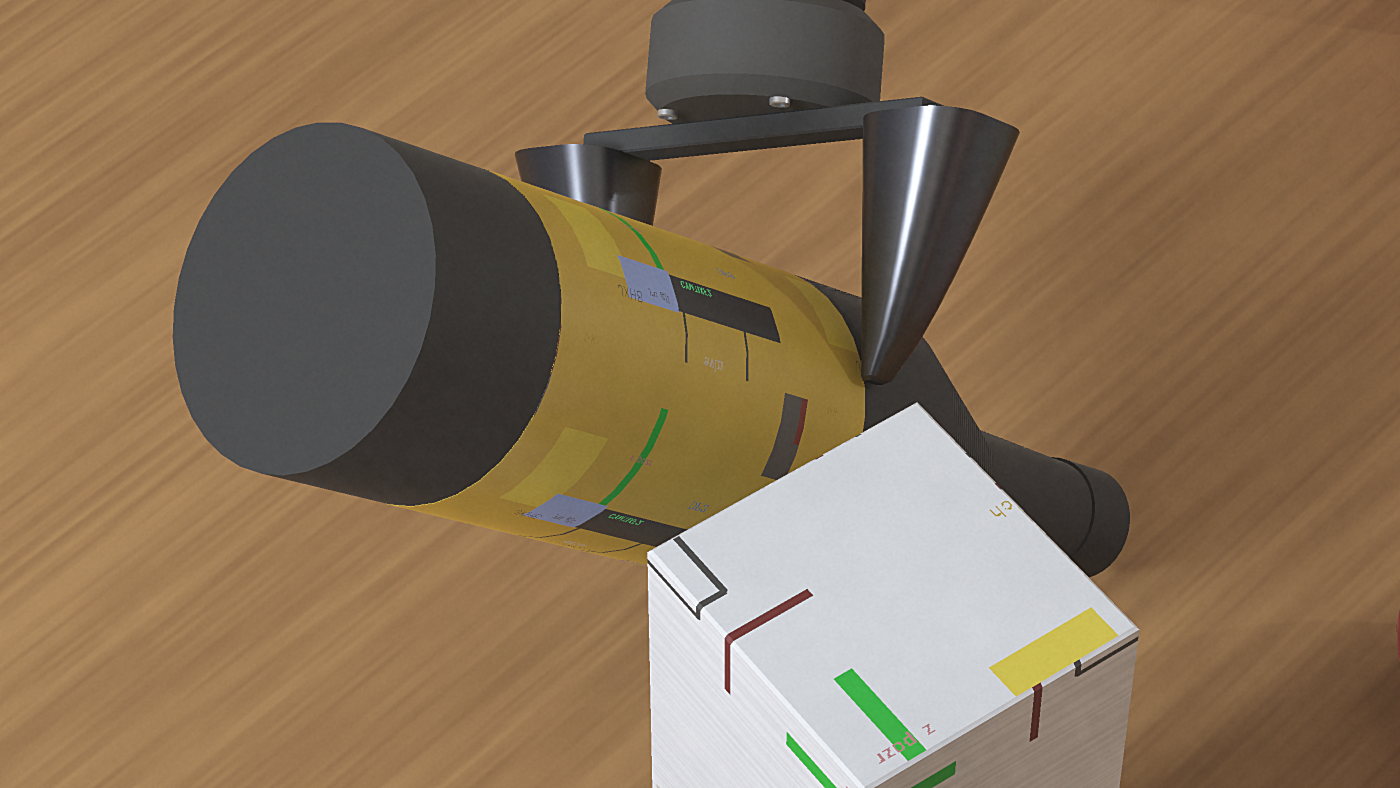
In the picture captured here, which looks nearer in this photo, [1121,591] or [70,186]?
[1121,591]

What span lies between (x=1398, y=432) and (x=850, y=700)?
1.139 feet

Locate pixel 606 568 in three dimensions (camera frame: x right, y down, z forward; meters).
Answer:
(-0.025, 0.047, 1.123)

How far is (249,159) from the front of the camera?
2.926 feet

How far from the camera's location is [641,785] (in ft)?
3.531

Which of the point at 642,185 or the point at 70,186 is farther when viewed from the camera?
the point at 70,186

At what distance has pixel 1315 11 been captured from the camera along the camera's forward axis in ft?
4.138

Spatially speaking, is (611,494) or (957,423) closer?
(611,494)

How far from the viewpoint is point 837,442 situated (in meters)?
0.958

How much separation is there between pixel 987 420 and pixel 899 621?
298 mm

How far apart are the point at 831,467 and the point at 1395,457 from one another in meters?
0.304

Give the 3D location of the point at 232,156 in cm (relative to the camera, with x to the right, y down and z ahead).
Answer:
(-13.8, -7.0, 122.3)

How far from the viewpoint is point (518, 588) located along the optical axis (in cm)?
111.8

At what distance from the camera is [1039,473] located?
1.065 meters

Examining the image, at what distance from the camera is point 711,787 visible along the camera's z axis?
910mm

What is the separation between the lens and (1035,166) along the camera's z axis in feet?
4.001

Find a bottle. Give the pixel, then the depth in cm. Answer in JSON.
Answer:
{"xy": [537, 356], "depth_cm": 87.6}

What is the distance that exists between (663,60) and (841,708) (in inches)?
8.04
